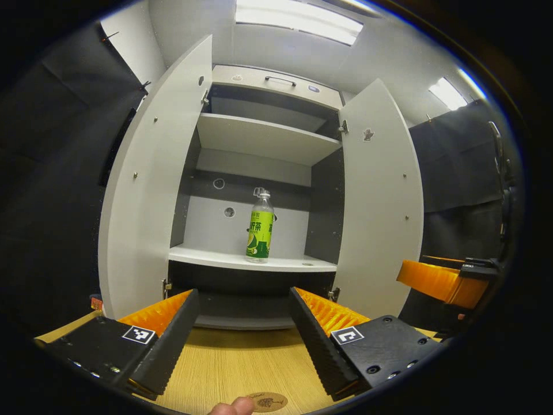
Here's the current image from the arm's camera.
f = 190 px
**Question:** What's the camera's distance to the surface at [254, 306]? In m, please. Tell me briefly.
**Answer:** The surface at [254, 306] sits about 0.496 m away.

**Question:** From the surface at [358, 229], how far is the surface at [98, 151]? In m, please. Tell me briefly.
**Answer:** Best guess: 1.125 m.

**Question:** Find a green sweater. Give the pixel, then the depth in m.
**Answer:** There isn't a green sweater in this view.

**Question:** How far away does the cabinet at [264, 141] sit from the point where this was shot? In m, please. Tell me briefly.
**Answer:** Its depth is about 0.602 m.

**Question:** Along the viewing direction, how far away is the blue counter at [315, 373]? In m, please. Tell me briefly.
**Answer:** I don't see a blue counter.

